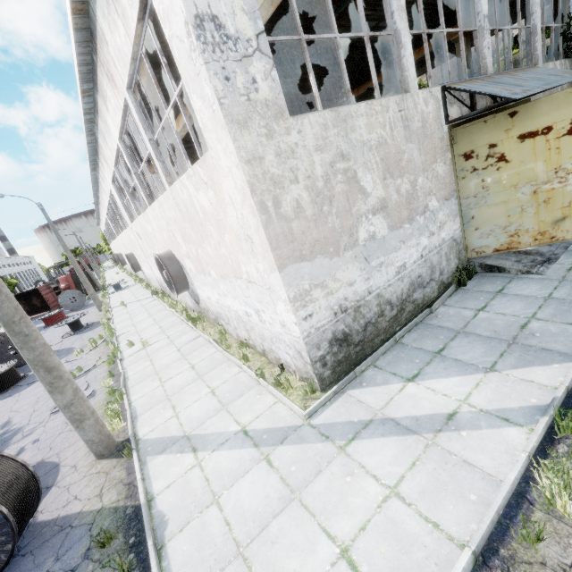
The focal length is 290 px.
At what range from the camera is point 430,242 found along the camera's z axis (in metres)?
7.93

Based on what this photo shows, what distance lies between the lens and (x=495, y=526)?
3.30 meters

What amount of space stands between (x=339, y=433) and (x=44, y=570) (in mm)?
5229

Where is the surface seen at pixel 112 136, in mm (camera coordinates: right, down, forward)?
(-7118, -6130, 11711)

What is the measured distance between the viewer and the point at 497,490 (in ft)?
11.9

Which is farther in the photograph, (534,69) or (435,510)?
(534,69)

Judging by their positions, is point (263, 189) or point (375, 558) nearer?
point (375, 558)

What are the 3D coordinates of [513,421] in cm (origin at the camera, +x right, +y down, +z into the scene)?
(345, 206, 434)

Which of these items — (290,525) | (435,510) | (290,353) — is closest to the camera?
(435,510)

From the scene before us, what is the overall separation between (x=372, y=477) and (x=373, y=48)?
68.2ft

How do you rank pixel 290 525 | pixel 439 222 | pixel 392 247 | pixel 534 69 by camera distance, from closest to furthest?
pixel 290 525
pixel 392 247
pixel 439 222
pixel 534 69

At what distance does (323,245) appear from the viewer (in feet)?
19.3

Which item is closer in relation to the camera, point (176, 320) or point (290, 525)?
point (290, 525)

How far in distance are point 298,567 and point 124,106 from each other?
37.6ft

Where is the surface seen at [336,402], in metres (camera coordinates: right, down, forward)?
(1.04, 2.39, 5.86)

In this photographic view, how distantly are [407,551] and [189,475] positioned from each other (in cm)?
386

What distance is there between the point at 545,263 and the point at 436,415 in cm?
643

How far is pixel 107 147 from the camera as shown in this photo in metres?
13.5

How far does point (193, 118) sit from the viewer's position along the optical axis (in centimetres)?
1229

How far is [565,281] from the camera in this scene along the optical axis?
7.11 m

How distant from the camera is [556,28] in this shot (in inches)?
517

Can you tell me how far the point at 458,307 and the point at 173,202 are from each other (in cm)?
870

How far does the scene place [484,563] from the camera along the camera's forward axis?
10.0 feet
